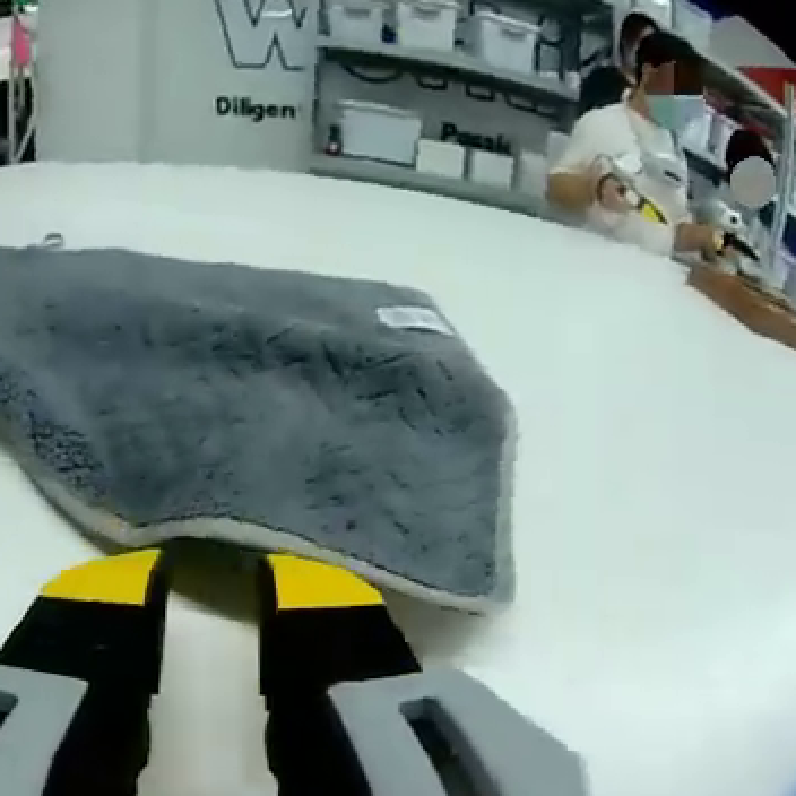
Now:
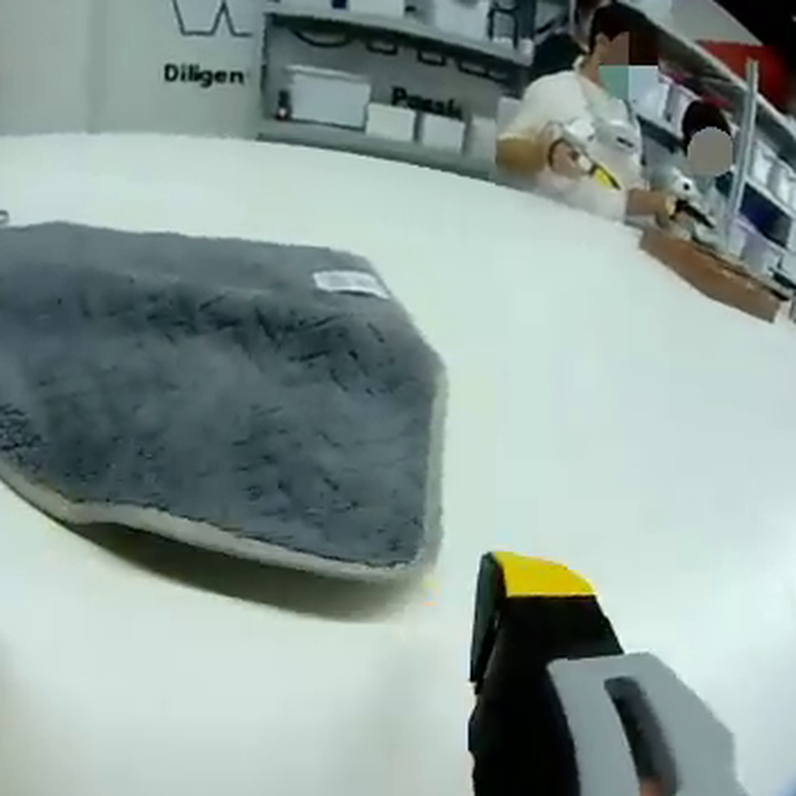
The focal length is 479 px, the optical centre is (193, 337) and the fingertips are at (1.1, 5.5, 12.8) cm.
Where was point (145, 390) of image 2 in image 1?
[211, 424]
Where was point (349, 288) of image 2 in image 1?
[413, 324]
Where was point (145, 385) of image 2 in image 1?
[211, 420]
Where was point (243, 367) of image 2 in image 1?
[311, 404]
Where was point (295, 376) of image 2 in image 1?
[362, 414]
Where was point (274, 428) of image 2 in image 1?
[344, 468]
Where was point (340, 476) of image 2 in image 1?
[410, 519]
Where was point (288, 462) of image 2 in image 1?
[357, 504]
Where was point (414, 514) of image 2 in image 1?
[485, 559]
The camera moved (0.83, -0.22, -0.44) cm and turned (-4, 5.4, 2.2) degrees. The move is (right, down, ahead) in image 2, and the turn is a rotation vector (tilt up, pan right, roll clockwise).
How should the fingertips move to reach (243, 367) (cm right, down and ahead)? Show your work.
Match in image 1: (311, 404)
Lens distortion: too large to triangulate
Depth by eye ≈ 22.4 cm
Right of the camera = (x − centre x) × depth ÷ focal length = (243 − 193) × 22.4 ÷ 479 = 2.3 cm
Down from the camera = (y − centre y) × depth ÷ focal length = (367 − 337) × 22.4 ÷ 479 = 1.4 cm
Offset = (right, down, depth) − fingertips = (2.3, 1.4, 22.4) − (1.1, 5.5, 12.8) = (1.2, -4.1, 9.6) cm
Is that point where the fingertips would close? no
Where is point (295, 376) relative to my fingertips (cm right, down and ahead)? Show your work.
Match in image 1: (362, 414)
Lens distortion: too large to triangulate
Depth by eye ≈ 22.0 cm
Right of the camera = (x − centre x) × depth ÷ focal length = (295 − 193) × 22.0 ÷ 479 = 4.7 cm
Down from the camera = (y − centre y) × depth ÷ focal length = (376 − 337) × 22.0 ÷ 479 = 1.8 cm
Offset = (right, down, depth) − fingertips = (4.7, 1.8, 22.0) − (1.1, 5.5, 12.8) = (3.6, -3.7, 9.2) cm
Is that point where the fingertips would close? no
